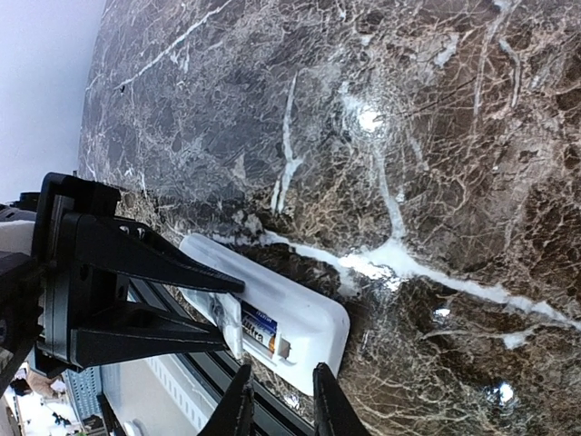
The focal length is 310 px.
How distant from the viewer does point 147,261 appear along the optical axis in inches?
4.85

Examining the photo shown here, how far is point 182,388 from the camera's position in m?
0.255

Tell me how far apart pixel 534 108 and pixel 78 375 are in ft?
2.606

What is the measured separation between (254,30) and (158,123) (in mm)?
137

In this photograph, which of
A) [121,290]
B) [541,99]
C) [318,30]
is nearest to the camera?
[541,99]

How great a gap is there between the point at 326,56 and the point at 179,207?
0.520 feet

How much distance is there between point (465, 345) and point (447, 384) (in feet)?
0.064

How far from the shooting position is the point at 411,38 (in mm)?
104

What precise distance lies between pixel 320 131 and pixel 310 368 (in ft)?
0.347

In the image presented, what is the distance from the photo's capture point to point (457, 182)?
3.88 inches

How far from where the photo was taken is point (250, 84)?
0.170 m

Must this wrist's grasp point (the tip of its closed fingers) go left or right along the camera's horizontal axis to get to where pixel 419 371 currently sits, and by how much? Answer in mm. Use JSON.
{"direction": "right", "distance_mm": 56}

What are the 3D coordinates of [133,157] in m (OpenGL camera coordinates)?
(-0.160, 0.066, -0.306)

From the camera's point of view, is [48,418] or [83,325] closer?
[83,325]

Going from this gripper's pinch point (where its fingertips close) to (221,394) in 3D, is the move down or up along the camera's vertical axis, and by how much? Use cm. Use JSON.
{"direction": "down", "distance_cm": 8.7}

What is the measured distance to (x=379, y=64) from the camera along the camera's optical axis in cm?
11.6

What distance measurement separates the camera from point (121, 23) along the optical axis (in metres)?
0.373

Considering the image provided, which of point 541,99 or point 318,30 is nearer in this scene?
point 541,99

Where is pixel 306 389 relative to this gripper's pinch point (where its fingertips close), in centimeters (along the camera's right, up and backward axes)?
(1.1, -2.5, -3.3)

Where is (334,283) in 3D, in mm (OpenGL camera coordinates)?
(24, -30, -138)

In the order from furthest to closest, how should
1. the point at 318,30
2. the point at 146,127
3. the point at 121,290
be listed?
the point at 146,127 → the point at 121,290 → the point at 318,30

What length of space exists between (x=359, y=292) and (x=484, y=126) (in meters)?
0.084

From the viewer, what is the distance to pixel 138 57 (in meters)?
0.302

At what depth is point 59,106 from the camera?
53.5 centimetres

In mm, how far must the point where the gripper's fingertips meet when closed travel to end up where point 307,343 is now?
31

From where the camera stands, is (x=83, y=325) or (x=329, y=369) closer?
(x=329, y=369)

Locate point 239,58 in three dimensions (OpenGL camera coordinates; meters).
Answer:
(-0.027, 0.100, -0.177)
